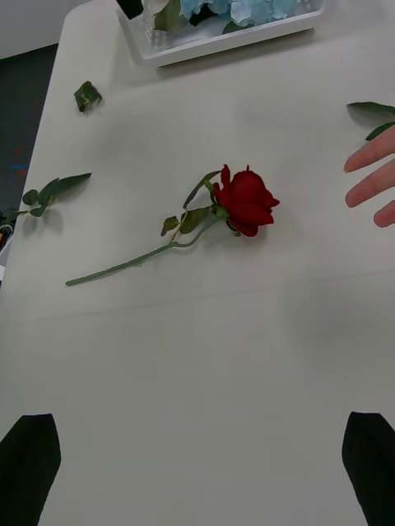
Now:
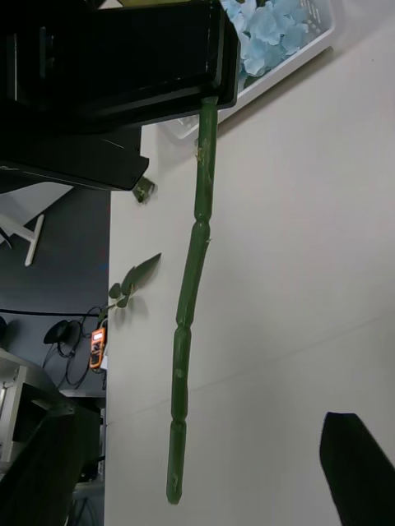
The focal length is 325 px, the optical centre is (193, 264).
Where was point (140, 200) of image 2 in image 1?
[81, 110]
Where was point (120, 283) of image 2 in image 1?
[38, 191]
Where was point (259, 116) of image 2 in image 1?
[228, 69]
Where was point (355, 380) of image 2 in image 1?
[237, 331]
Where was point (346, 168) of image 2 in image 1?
[287, 150]
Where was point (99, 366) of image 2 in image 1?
out of view
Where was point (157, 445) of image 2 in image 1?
[44, 354]
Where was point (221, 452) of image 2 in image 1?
[106, 369]
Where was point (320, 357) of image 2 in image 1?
[215, 307]
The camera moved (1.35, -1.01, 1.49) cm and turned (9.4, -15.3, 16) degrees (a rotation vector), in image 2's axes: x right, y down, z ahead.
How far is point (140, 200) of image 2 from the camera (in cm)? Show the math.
Match in image 1: (81, 110)
Lens distortion: small
Without the rotation = (81, 110) rotated by (-9.4, 15.3, -16) degrees = (148, 199)
Shift in x = 148 - 140 = 8 px, too small to triangulate
Depth by eye ≈ 71.1 cm
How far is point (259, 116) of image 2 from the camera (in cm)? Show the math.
Match in image 1: (228, 69)
Lens distortion: small
Without the rotation = (228, 69) rotated by (-9.4, 15.3, -16) degrees = (265, 115)
Shift in x = 265 - 259 = 6 px, too small to triangulate
Depth by eye ≈ 60.8 cm
